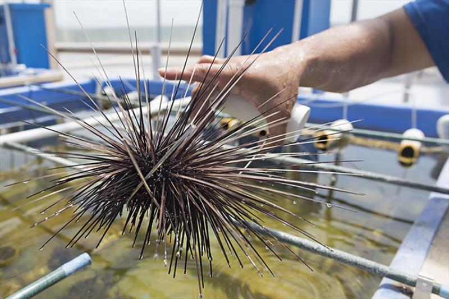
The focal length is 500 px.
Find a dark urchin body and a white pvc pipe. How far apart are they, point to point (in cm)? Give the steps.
Dark urchin body: at (176, 175), depth ≈ 52.1 cm
White pvc pipe: at (251, 113), depth ≈ 66.0 cm
Difference across the image ≈ 11.3 cm
Depth difference = 66.0 − 52.1 = 13.9 cm
Straight-line distance = √(difference across the image² + depth difference²) = √(11.3² + 13.9²) = 17.9 cm
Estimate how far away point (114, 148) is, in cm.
54.9
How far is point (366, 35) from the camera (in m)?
0.817
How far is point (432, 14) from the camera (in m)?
0.868
